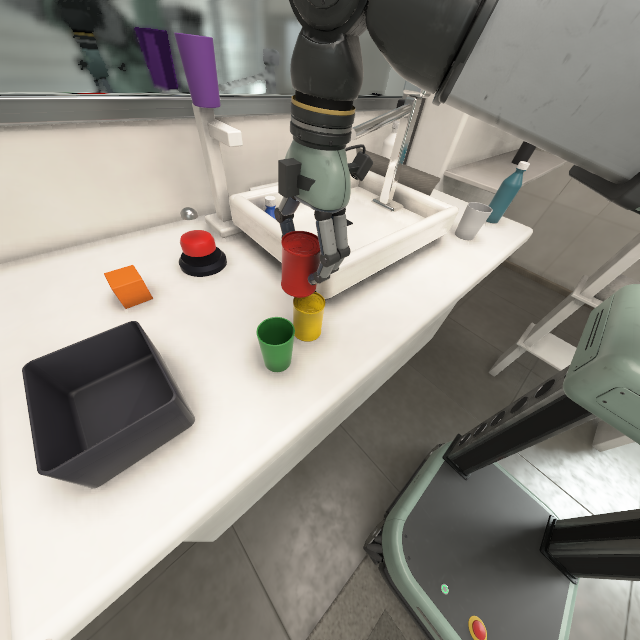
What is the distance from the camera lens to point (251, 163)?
71.8 cm

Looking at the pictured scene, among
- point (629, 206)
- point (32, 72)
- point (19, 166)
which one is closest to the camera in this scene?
point (629, 206)

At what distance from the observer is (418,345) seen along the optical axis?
1162 millimetres

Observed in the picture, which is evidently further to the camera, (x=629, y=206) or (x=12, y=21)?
(x=12, y=21)

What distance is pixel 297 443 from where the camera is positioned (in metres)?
0.70

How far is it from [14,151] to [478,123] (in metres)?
1.42

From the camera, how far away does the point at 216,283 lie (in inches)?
20.63

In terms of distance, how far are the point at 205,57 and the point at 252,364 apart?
52.5 cm

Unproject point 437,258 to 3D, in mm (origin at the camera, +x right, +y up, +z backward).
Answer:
(321, 168, -671)

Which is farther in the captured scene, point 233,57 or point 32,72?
point 233,57

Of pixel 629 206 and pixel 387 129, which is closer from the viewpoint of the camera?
pixel 629 206

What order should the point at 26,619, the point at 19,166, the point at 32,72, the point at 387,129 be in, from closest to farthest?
the point at 26,619 < the point at 32,72 < the point at 19,166 < the point at 387,129

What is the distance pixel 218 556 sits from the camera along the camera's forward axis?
0.90 metres

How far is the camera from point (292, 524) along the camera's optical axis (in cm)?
97.7

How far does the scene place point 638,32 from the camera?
0.437 feet

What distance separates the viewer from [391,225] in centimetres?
66.9

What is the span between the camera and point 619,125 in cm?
15.6

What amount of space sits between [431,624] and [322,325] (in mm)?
893

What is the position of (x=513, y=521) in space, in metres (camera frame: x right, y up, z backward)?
(0.654, -0.681, -0.831)

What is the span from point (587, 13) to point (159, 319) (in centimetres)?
56.2

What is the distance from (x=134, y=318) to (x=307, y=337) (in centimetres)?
31.4

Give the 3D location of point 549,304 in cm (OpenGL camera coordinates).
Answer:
(194.2, 13.1, -208.0)

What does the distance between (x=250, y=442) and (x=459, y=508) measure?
90.3cm
